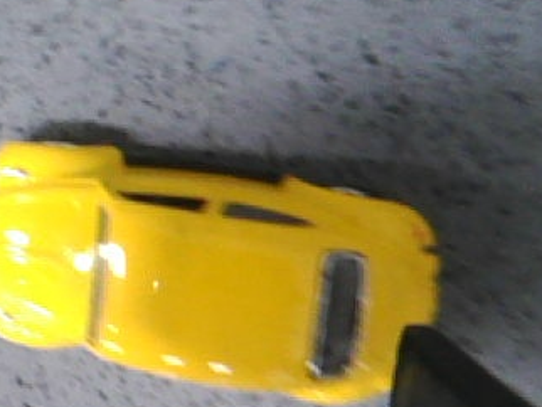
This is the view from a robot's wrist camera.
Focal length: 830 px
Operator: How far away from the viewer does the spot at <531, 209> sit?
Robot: about 0.194 m
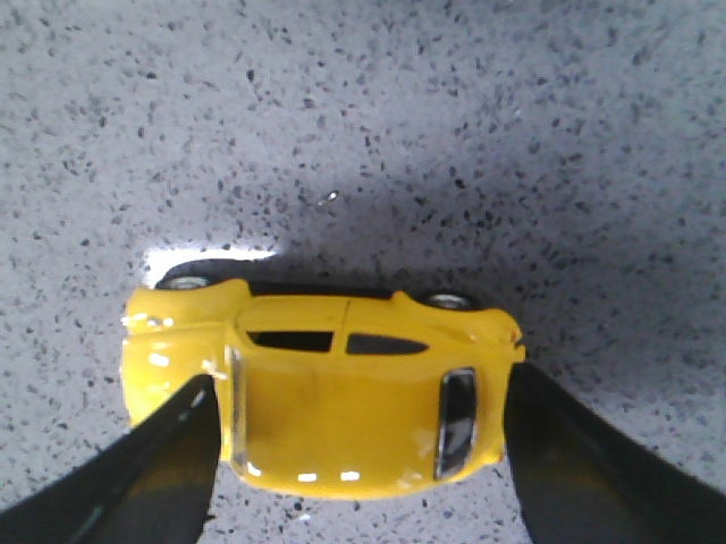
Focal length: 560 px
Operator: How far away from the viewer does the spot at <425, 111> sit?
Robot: about 0.145 m
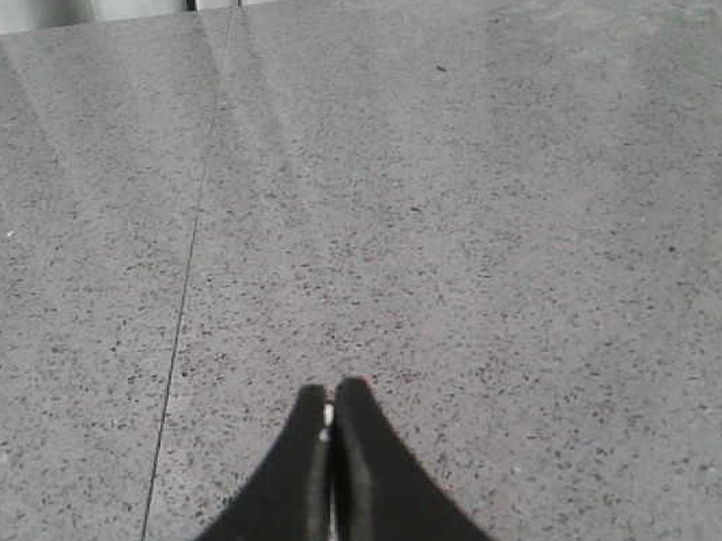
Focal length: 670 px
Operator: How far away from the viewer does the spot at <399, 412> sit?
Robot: about 0.270 m
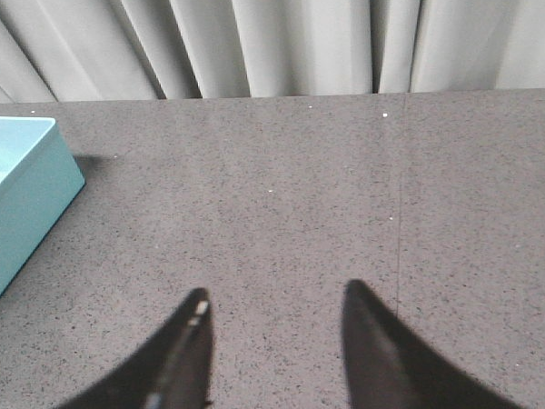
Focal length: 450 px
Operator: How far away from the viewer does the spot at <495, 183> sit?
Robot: about 0.498 m
